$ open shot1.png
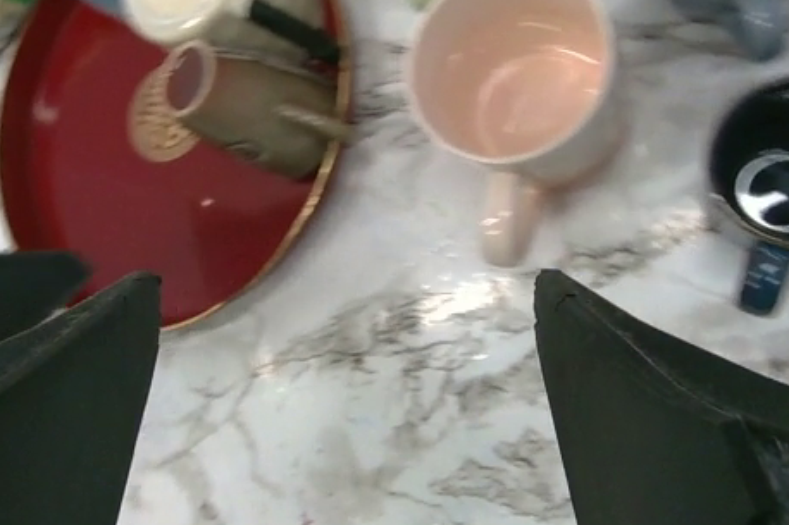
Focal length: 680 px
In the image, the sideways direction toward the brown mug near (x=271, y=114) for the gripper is left.
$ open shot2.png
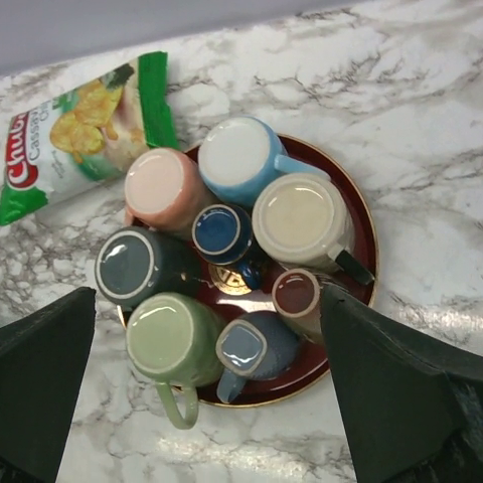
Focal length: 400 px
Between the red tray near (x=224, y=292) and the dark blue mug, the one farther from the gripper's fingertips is the red tray.
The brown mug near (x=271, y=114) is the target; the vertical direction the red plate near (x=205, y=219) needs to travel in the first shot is up.
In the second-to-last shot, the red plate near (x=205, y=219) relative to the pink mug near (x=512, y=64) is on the left.
